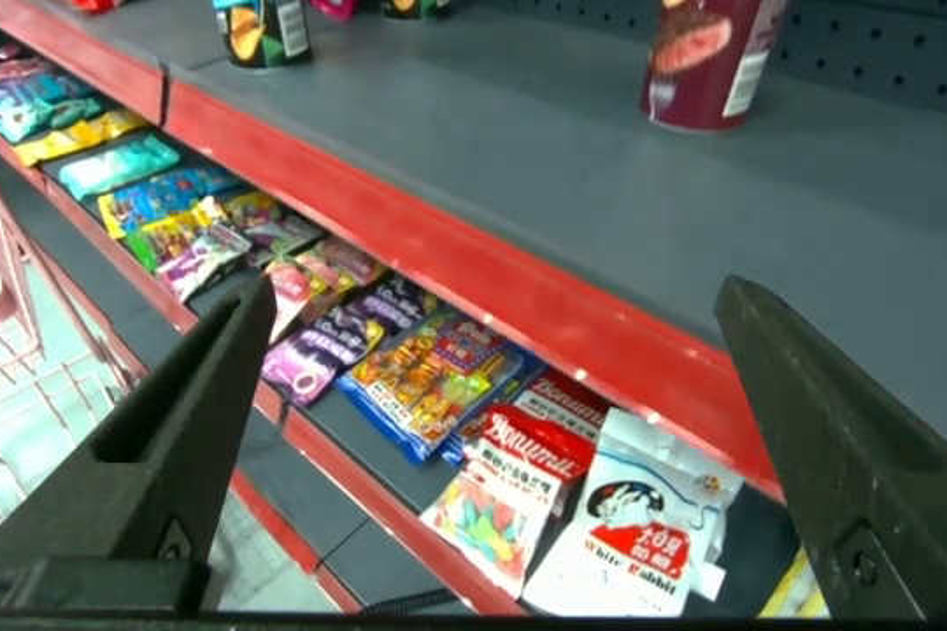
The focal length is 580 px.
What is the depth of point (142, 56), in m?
0.469
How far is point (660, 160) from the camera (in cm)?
33.1
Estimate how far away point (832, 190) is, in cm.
30.7
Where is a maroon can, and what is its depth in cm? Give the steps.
Position in the image: (718, 34)
Endpoints: (653, 47), (761, 71)
Apparent size = √((761 − 653)² + (71 − 47)²) = 111 px
Actual size ≈ 6.1 cm
Distance = focal length × actual size / apparent size = 580 × 6.1 / 111 = 31.9 cm
